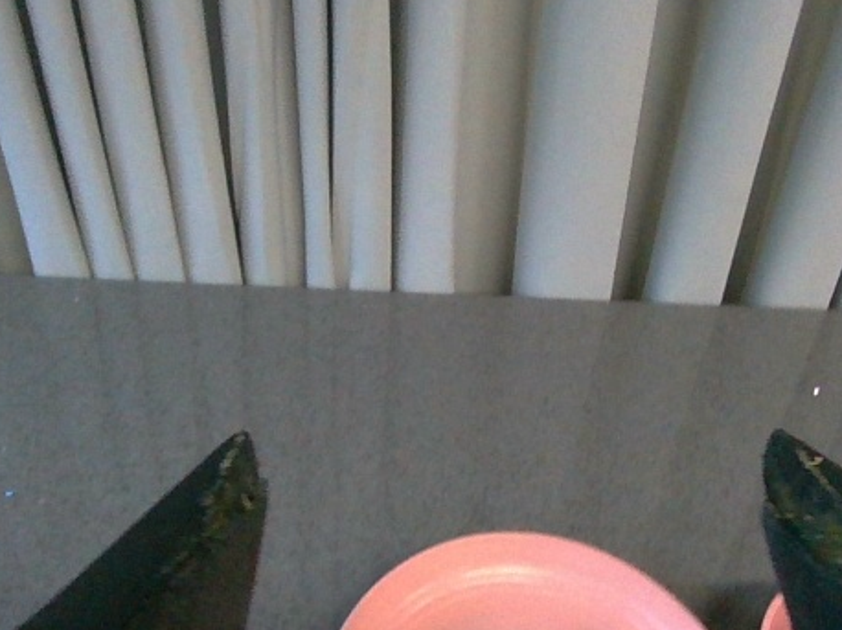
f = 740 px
Shift needed to aim at the plate at <502, 625>, excluding any forward motion?
(A) right: 29mm, down: 275mm (B) left: 29mm, up: 275mm (C) left: 29mm, down: 275mm (D) right: 29mm, up: 275mm
-> (A)
How far in front of the tool tip does the plate at <502, 625> sit along the gripper's pointing direction, ignoring sideways offset?
(A) 75mm (B) 165mm
-> (B)
